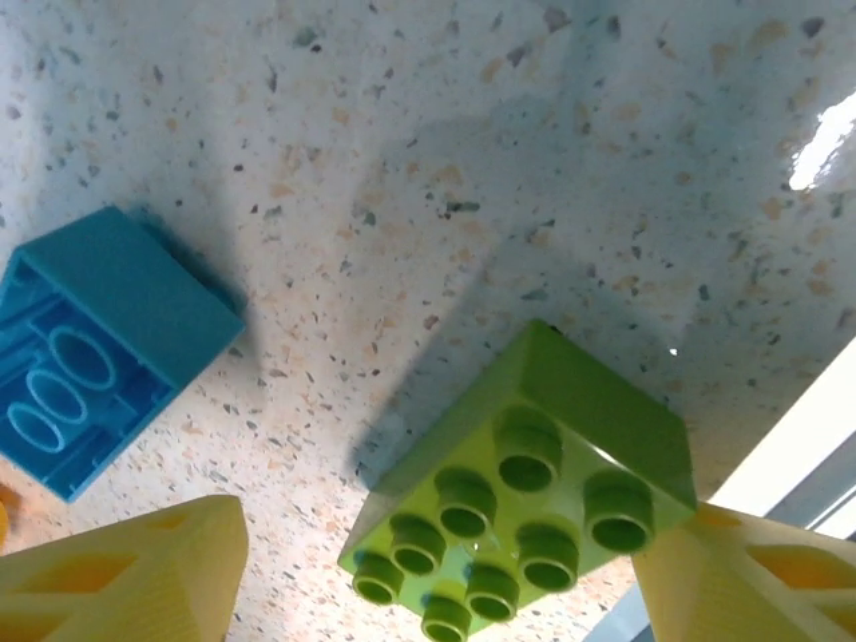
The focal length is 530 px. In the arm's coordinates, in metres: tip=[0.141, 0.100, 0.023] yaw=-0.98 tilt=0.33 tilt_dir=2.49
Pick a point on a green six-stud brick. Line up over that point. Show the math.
Green six-stud brick: pixel (527, 495)
Where the gripper would land: (437, 520)
Offset right in the image ≈ 0.015 m
Offset up in the image ≈ 0.014 m
Image right, in the arm's axes = (cos(yaw), sin(yaw)) = (cos(-0.98), sin(-0.98)) = (0.557, -0.830)
Image up, in the arm's axes = (-sin(yaw), cos(yaw)) = (0.830, 0.557)
Move = offset right × image right + offset up × image up = 0.015 × (0.557, -0.830) + 0.014 × (0.830, 0.557) = (0.020, -0.005) m
Goal = tip + move = (0.141, 0.100) + (0.020, -0.005) = (0.161, 0.095) m
Distance to move = √(0.020² + (-0.005)²) = 0.021 m
Lined up before moving (within 0.02 m)? 0.021 ≥ 0.02, so no
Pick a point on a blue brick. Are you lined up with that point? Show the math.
Blue brick: pixel (94, 349)
Where the gripper would land: (437, 520)
Offset right in the image ≈ -0.061 m
Offset up in the image ≈ 0.028 m
Image right, in the arm's axes = (cos(yaw), sin(yaw)) = (cos(-0.98), sin(-0.98)) = (0.557, -0.830)
Image up, in the arm's axes = (-sin(yaw), cos(yaw)) = (0.830, 0.557)
Move = offset right × image right + offset up × image up = -0.061 × (0.557, -0.830) + 0.028 × (0.830, 0.557) = (-0.011, 0.066) m
Goal = tip + move = (0.141, 0.100) + (-0.011, 0.066) = (0.130, 0.166) m
Distance to move = √((-0.011)² + 0.066²) = 0.067 m
Lined up (within 0.02 m)? 0.067 ≥ 0.02, so no
